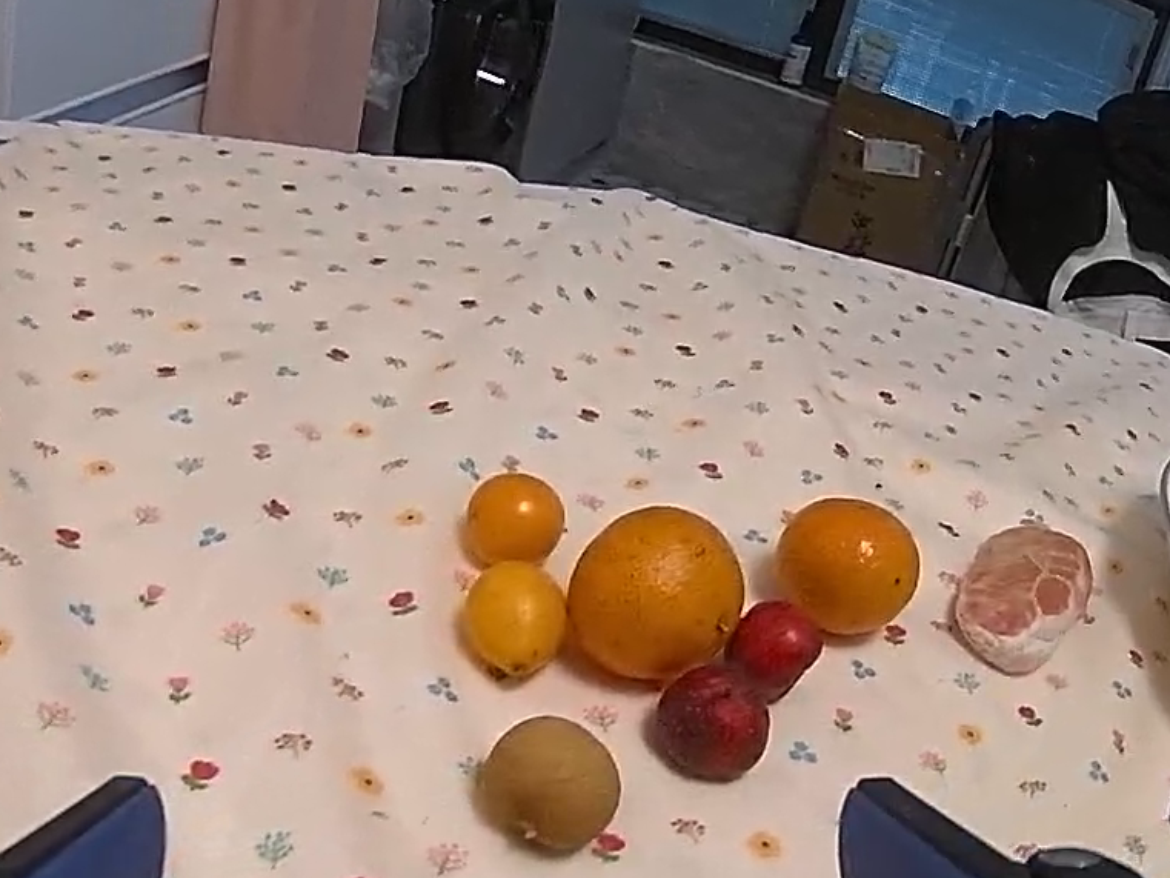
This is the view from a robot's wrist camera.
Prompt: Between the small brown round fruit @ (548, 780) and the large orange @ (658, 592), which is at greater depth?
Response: It's the large orange.

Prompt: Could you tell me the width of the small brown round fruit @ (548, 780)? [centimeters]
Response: Approximately 2.8 cm.

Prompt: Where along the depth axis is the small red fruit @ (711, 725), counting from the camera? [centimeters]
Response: Looks like 25.0 cm.

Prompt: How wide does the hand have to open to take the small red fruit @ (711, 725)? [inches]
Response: About 1.0 in, judging by the image.

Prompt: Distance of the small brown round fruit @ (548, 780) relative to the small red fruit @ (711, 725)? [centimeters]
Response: About 4.6 cm apart.

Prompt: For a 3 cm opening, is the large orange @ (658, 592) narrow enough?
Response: no

